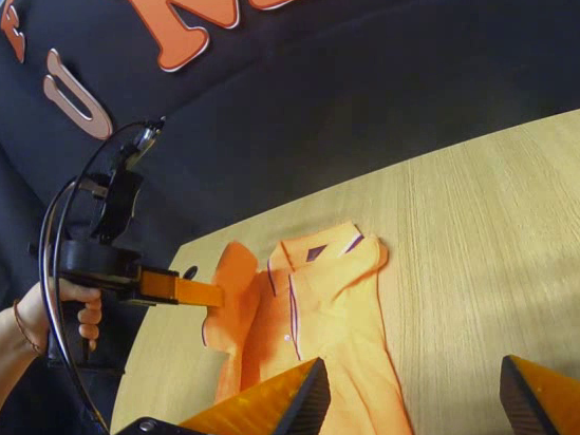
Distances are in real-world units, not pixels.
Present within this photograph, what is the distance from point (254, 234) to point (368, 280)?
34.9 cm

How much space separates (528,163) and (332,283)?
33.9 centimetres

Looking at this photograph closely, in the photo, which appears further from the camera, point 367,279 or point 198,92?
point 198,92

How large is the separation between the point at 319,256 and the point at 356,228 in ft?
0.237

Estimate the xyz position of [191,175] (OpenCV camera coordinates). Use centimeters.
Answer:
(-21.7, -9.9, 70.9)

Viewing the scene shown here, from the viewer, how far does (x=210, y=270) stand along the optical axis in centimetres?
69.9

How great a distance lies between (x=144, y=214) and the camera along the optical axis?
84.5 cm

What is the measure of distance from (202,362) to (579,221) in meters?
0.568

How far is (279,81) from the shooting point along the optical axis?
50.7 centimetres

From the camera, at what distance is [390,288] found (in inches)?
14.75

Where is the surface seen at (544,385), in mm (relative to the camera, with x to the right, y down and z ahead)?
(87, 73, 83)

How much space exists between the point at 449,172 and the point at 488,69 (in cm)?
20.0

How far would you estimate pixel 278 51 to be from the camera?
464 millimetres

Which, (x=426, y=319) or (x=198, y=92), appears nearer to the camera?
(x=426, y=319)

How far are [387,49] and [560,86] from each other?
0.291 metres

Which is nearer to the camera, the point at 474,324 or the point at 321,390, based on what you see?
the point at 321,390

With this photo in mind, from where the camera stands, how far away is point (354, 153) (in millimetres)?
589

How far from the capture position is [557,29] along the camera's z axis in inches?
11.86

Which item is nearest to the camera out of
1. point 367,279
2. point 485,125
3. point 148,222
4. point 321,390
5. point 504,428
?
point 321,390

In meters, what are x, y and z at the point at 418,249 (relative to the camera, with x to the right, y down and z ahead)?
(0.159, 0.046, 0.396)

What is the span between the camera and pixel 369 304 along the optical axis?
1.218 feet

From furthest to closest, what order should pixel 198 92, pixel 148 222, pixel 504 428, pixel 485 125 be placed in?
pixel 148 222 > pixel 198 92 > pixel 485 125 > pixel 504 428

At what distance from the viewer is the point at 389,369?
29.0 centimetres
